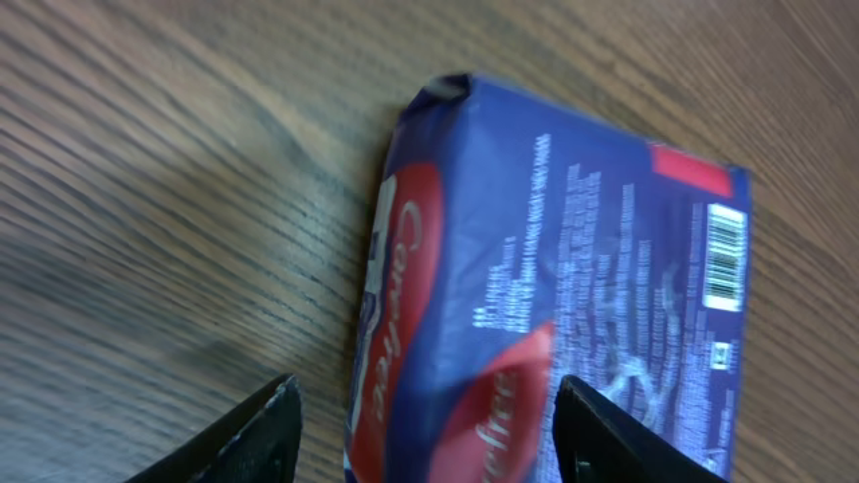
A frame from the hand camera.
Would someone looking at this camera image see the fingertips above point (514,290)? no
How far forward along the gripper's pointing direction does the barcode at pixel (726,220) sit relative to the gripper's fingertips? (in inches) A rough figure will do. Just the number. 2
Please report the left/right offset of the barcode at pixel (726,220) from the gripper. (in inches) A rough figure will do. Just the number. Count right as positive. 4
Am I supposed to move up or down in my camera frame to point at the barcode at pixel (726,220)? up
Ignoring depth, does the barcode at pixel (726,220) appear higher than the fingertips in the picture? yes
